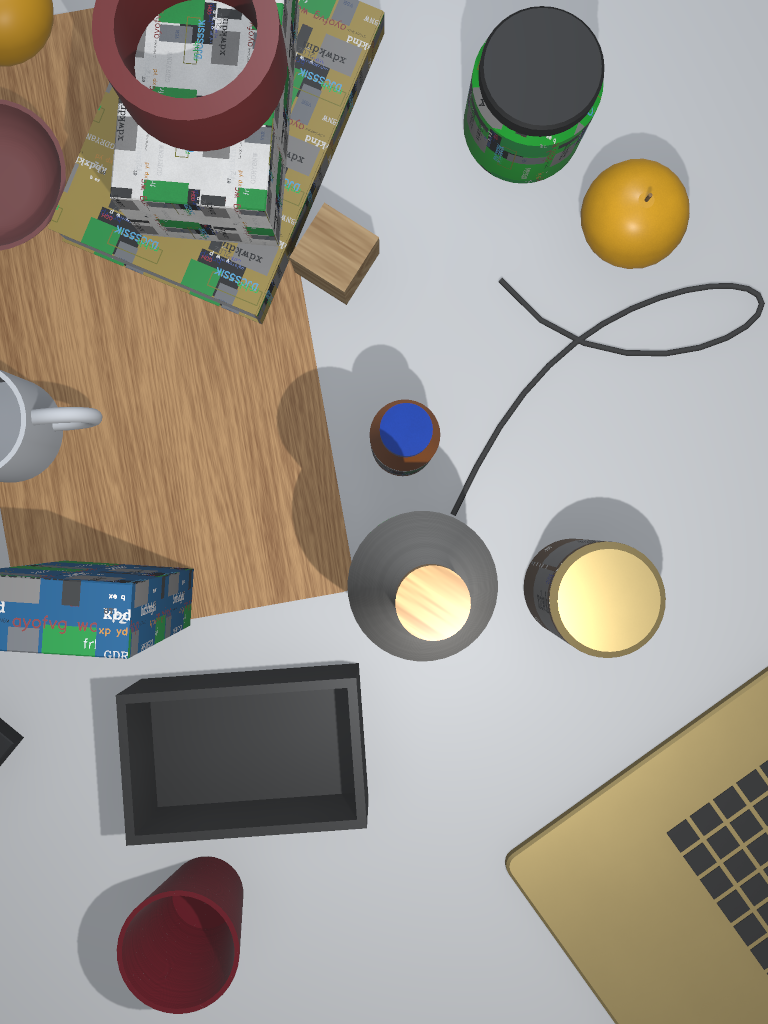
Checking the bottle at (x=404, y=437) against the cup at (x=184, y=938), the farther from the camera turns out to be the cup.
The distance between the lens and point (x=523, y=805) is 72.9 centimetres.
In camera coordinates, the cube at (x=335, y=253) has a depth of 69.0 centimetres.
